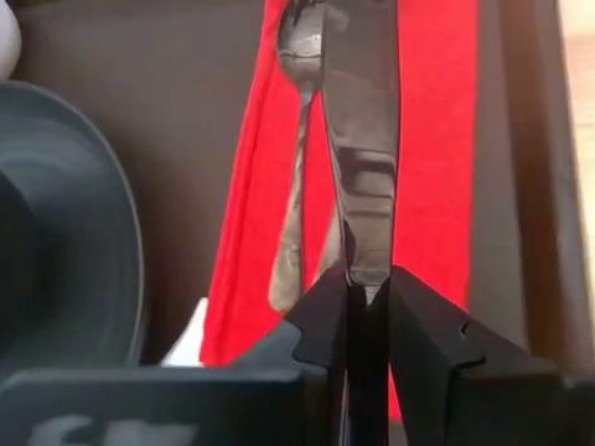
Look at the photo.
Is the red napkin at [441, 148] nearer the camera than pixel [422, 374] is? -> No
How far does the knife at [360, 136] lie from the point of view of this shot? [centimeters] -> 9.0
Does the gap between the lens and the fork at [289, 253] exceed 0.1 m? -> Yes
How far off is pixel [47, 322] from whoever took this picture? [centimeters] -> 23.8
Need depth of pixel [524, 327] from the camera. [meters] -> 0.170
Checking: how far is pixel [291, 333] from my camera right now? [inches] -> 2.7
